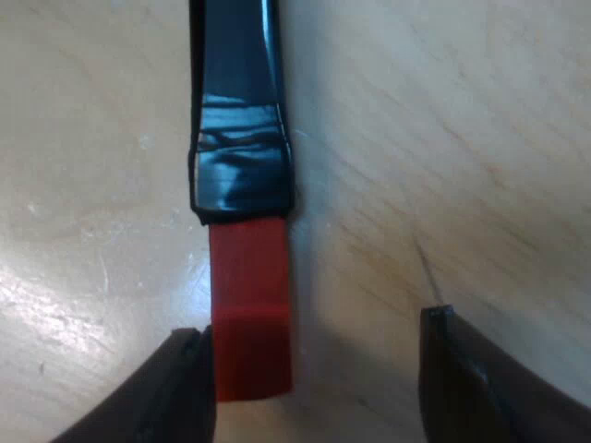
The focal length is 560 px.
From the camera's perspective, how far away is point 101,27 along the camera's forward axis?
0.517ft

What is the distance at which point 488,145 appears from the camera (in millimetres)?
162

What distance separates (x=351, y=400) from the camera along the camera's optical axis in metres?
0.156

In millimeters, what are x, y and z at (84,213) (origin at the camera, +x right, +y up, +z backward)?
(-60, 5, -155)

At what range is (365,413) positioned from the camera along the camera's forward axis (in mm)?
156

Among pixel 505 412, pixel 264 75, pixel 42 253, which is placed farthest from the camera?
pixel 42 253

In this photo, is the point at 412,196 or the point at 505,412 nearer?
the point at 505,412

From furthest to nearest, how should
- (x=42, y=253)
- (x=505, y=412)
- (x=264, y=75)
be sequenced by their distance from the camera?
(x=42, y=253)
(x=264, y=75)
(x=505, y=412)

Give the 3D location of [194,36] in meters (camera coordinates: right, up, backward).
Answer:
(-0.025, 0.045, -0.132)

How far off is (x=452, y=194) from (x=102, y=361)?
0.107 metres

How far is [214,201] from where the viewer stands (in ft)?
0.430

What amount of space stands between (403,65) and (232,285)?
0.261 ft

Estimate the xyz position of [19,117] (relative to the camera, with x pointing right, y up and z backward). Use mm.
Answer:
(-77, 31, -155)

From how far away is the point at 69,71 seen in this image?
0.514ft

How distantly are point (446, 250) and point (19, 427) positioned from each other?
125mm

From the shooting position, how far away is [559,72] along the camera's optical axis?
16.4 cm

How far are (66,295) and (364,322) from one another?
81 millimetres

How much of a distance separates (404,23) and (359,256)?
68mm

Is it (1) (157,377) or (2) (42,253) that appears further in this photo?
(2) (42,253)

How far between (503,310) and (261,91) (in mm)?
90

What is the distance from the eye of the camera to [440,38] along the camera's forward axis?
162 millimetres

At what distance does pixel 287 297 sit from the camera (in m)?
0.140

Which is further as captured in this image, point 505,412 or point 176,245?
point 176,245
